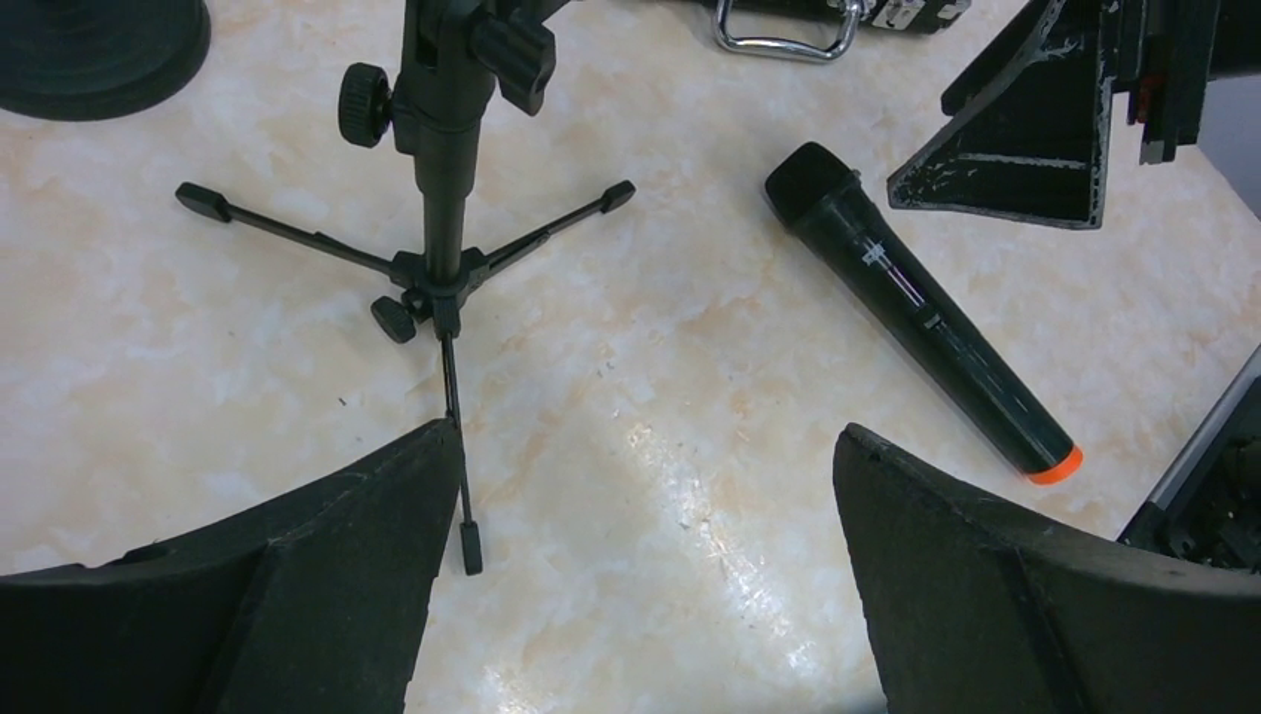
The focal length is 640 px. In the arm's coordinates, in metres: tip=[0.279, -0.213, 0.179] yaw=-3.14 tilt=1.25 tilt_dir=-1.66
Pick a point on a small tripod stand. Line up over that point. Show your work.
Small tripod stand: pixel (475, 40)
Where the gripper would land: (543, 522)
Error right in the image ≈ -0.046 m
Error up in the image ≈ 0.082 m
Image right, in the arm's axes = (cos(yaw), sin(yaw)) = (cos(-3.14), sin(-3.14)) = (-1.000, -0.002)
Image up, in the arm's axes = (-sin(yaw), cos(yaw)) = (0.002, -1.000)
Move = error right × image right + error up × image up = -0.046 × (-1.000, -0.002) + 0.082 × (0.002, -1.000) = (0.046, -0.082) m
Goal = tip + move = (0.279, -0.213) + (0.046, -0.082) = (0.325, -0.295) m
Distance to move = √(0.046² + (-0.082)²) = 0.094 m
Lined up already (within 0.02 m)? 0.094 ≥ 0.02, so no
